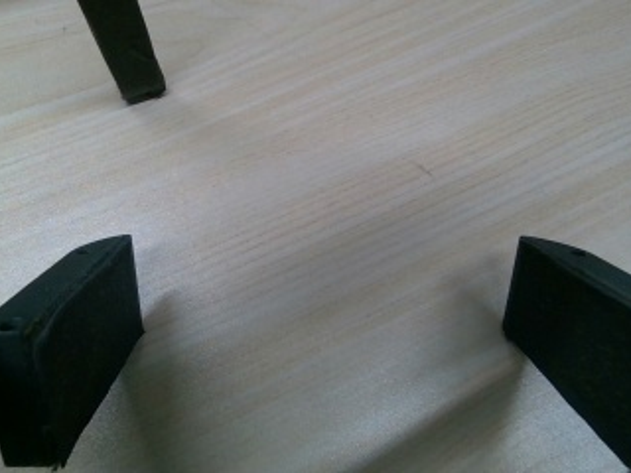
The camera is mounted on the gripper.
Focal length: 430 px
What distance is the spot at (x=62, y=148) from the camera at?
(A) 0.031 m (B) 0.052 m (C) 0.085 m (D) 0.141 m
(D)
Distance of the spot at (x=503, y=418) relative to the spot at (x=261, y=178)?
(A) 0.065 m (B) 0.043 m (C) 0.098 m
(C)
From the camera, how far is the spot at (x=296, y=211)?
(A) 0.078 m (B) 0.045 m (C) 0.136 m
(C)
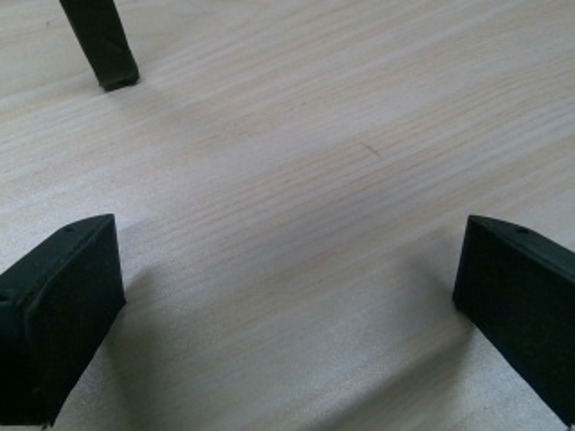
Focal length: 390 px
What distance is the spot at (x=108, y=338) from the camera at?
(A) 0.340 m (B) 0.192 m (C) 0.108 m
(C)
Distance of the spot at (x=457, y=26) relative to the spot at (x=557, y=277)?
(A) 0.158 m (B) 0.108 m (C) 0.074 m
(A)
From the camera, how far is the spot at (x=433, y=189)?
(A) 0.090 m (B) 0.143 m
(B)
